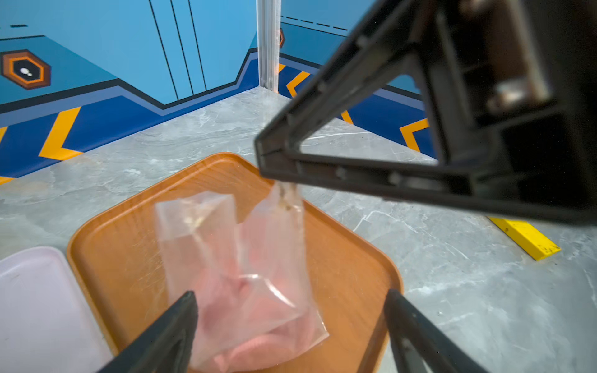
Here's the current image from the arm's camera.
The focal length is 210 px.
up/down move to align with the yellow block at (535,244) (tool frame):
9.4 centimeters down
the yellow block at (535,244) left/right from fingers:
30.5 centimeters right
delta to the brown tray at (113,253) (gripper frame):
19.2 centimeters left, 7.6 centimeters down, 10.6 centimeters forward
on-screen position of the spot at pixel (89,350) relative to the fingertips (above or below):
below
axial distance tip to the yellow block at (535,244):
13.8 centimeters
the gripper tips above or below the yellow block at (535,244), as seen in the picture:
below
